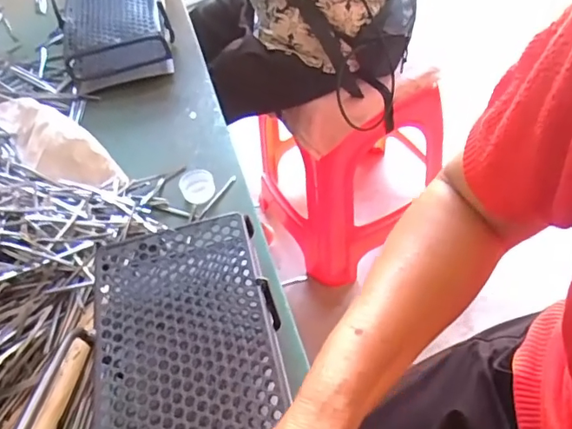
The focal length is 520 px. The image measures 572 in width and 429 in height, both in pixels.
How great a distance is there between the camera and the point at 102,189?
0.632 m

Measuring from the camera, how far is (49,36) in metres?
0.949

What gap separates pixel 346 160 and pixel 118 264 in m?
0.615

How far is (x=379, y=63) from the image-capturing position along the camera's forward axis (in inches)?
36.90

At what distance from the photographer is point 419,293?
0.337 m

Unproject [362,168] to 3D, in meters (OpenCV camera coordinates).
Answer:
(0.229, -0.139, 1.550)

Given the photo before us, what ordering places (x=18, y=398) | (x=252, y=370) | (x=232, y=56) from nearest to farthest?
(x=252, y=370)
(x=18, y=398)
(x=232, y=56)

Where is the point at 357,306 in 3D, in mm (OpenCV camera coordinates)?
(45, 58, 326)

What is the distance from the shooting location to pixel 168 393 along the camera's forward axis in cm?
40.0

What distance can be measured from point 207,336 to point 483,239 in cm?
22.9

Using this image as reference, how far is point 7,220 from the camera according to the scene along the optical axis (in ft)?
1.825

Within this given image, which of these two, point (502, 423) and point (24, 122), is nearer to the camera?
point (502, 423)

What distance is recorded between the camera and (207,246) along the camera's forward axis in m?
0.487

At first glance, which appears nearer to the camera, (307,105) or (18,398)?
(18,398)

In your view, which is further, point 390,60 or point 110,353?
point 390,60

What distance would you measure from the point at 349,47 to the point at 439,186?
56.1 centimetres

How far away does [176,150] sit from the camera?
2.421 ft

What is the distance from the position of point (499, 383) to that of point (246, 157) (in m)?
1.054

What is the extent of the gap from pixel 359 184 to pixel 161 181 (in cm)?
93.6

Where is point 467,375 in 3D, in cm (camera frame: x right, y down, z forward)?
(16.7, 14.8, 47.2)

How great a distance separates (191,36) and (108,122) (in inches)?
9.05

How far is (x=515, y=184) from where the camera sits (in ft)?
1.027

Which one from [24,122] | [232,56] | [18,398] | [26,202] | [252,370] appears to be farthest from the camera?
[232,56]
